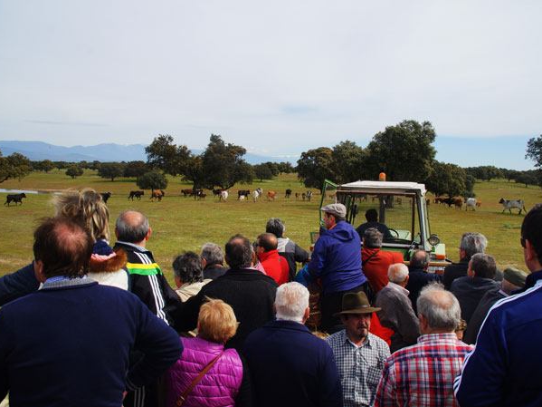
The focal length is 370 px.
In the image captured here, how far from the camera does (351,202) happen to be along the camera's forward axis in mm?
8691

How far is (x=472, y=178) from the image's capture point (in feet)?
224

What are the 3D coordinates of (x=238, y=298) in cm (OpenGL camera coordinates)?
(-28, -83, -329)

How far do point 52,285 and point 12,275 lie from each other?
0.77 metres

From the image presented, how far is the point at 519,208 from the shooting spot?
3600 cm

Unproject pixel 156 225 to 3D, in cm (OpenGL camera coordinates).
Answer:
(-619, -117, -2038)

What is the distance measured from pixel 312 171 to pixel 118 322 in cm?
4399

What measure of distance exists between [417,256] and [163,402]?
3.99 m

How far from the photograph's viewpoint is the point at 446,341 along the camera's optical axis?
234cm

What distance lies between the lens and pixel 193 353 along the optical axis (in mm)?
2643

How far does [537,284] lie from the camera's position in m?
1.60

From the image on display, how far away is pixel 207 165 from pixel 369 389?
4942cm

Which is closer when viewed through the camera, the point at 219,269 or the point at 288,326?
the point at 288,326

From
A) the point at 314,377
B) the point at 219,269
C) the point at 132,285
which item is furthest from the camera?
the point at 219,269

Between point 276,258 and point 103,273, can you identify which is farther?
point 276,258

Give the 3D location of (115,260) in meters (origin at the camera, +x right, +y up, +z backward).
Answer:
(-1.07, -0.39, -2.60)

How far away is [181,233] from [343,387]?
50.8 feet

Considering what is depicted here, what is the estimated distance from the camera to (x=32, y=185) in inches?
2393

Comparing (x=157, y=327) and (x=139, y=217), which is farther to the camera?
(x=139, y=217)

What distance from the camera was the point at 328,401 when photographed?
2481mm

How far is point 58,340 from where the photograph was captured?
1.74 meters

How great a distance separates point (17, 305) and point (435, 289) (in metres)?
2.46

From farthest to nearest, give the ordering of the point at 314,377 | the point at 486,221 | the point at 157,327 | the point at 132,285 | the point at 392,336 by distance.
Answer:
the point at 486,221 > the point at 392,336 > the point at 132,285 > the point at 314,377 > the point at 157,327
